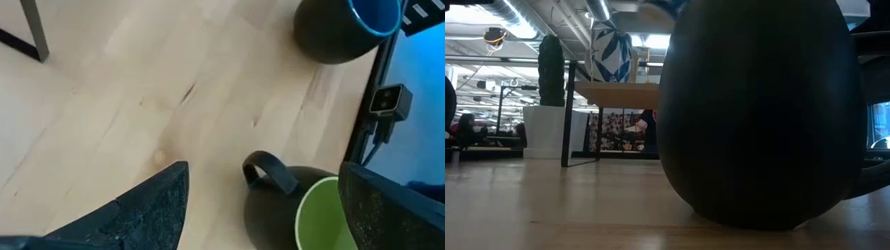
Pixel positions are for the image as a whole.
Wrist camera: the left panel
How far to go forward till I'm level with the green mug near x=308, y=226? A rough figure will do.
19 cm.
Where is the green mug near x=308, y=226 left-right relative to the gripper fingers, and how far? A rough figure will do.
Right: 7 cm.
